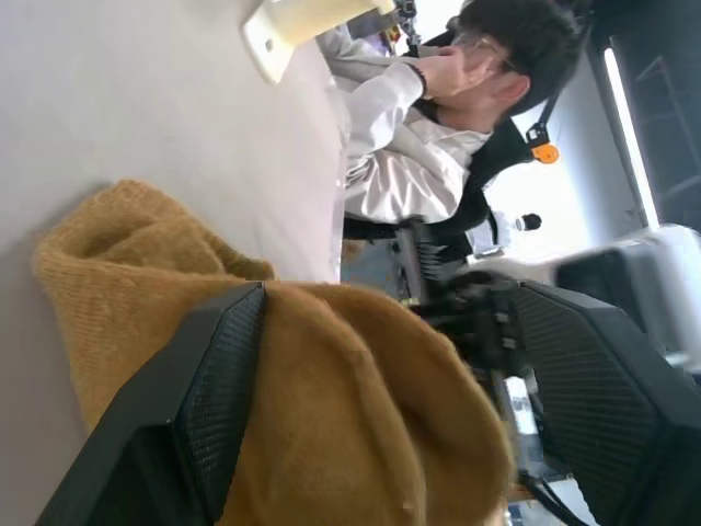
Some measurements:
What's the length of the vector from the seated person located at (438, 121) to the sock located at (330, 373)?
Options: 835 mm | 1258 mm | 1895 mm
835 mm

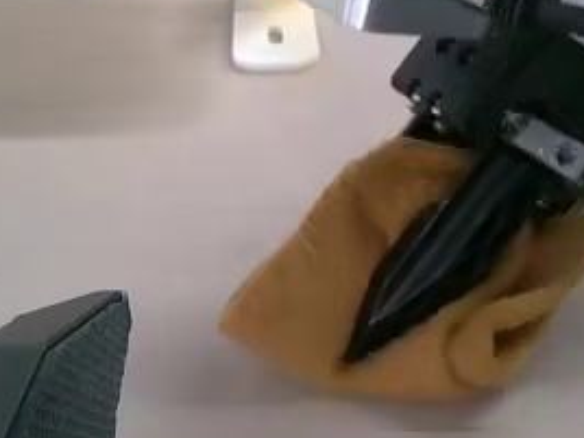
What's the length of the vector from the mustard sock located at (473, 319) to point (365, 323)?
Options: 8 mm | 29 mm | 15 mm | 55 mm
29 mm

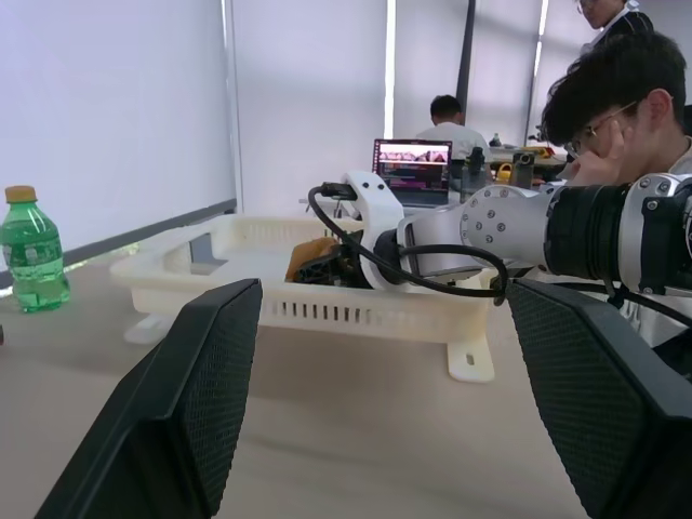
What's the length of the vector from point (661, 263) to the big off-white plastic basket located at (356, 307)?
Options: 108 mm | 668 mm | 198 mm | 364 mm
198 mm

